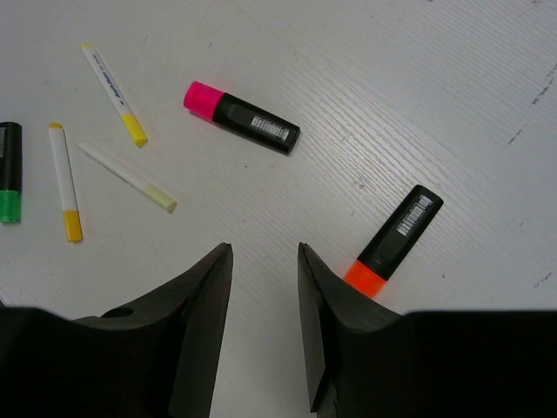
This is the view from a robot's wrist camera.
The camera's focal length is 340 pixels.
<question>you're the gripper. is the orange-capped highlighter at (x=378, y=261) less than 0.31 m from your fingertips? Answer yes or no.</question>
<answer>Yes</answer>
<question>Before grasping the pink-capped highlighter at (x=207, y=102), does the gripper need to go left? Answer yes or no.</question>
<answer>Yes</answer>
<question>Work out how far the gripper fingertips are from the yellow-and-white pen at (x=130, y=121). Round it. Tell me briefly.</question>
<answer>Roughly 0.24 m.</answer>
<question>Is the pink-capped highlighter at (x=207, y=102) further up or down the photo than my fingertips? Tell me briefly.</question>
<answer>In the photo, the pink-capped highlighter at (x=207, y=102) appears further up.</answer>
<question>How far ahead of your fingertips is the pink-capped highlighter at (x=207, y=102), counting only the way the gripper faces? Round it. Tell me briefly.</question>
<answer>0.18 m or so.</answer>
